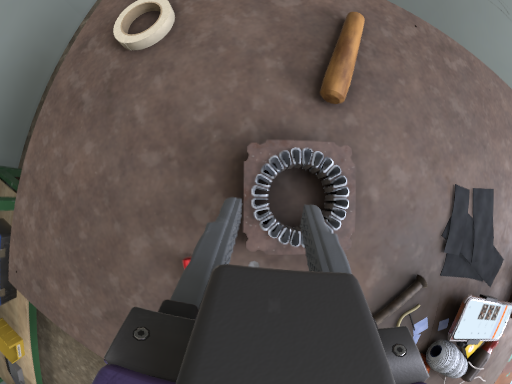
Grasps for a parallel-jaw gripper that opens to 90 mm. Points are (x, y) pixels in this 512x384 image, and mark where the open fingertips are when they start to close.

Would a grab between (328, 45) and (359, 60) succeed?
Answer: Yes

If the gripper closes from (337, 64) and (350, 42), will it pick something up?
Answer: No

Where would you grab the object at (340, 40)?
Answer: [[325, 48], [361, 63]]

